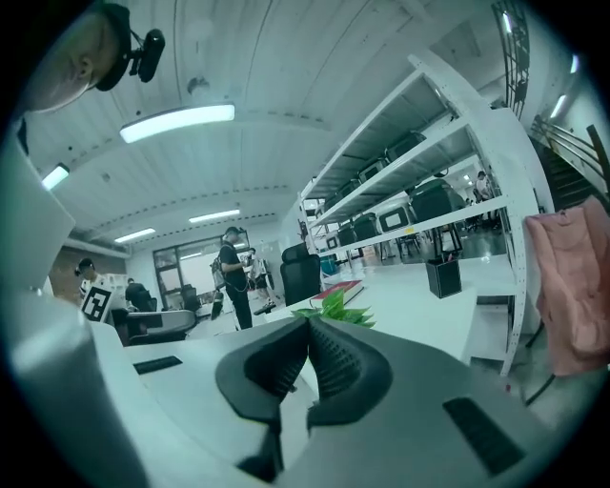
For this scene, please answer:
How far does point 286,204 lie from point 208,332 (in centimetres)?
429.3

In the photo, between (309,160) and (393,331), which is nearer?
(393,331)

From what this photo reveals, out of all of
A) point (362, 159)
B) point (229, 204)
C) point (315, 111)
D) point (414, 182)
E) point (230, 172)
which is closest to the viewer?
point (414, 182)

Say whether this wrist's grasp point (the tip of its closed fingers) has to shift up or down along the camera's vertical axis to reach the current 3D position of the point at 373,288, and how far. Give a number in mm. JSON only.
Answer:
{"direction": "down", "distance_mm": 188}

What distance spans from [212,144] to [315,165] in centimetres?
194.4

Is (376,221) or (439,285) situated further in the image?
(376,221)

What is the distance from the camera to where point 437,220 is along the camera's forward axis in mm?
643

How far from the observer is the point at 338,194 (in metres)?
1.560

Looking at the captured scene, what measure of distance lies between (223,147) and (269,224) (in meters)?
3.547

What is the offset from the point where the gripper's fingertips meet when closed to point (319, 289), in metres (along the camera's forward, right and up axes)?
(1.209, 0.118, -0.363)

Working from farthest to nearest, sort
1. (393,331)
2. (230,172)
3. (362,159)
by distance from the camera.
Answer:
(230,172), (362,159), (393,331)

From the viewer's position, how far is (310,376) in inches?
10.28

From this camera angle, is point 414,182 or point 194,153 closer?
point 414,182

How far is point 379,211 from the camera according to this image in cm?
115.7

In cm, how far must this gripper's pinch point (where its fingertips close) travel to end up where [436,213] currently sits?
108.7

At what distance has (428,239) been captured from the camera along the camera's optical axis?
13.895 ft

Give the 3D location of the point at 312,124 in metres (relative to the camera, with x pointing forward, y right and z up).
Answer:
(1.795, 0.063, 1.805)

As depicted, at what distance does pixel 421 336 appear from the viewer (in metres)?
0.261

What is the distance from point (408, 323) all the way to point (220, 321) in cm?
449.4

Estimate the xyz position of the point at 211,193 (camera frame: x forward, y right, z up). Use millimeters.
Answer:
(2919, -2270, 1194)

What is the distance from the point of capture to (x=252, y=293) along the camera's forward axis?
4.698 metres

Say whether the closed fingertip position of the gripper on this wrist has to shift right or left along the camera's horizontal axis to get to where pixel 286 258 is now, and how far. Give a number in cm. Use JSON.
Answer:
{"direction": "left", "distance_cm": 22.9}

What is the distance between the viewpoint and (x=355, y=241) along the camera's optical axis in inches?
60.86

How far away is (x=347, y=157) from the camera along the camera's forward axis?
4.350 feet

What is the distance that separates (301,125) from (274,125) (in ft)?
1.288

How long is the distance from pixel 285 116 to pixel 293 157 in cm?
102.0

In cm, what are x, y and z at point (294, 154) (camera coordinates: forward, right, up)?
(257.8, -25.5, 177.7)
